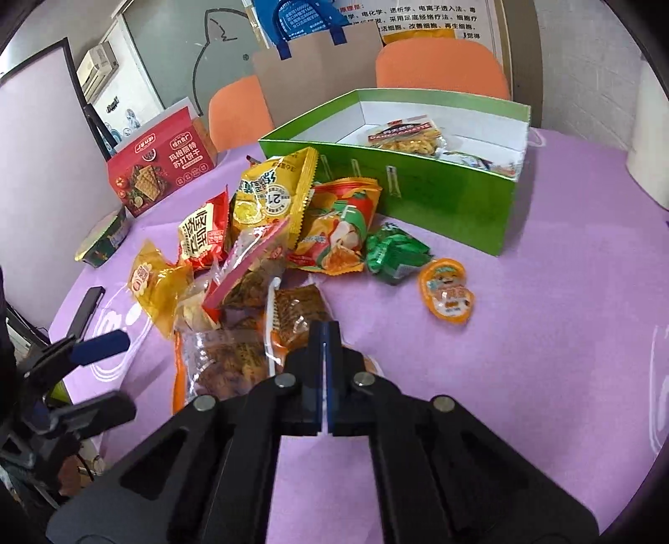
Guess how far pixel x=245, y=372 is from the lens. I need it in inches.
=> 5.1 inches.
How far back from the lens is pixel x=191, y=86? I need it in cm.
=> 102.9 centimeters.
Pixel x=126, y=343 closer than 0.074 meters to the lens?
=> No.
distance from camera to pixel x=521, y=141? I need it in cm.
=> 22.9 centimeters.
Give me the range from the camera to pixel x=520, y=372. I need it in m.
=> 0.109 meters.
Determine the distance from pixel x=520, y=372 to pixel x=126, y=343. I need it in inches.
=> 10.7 inches.
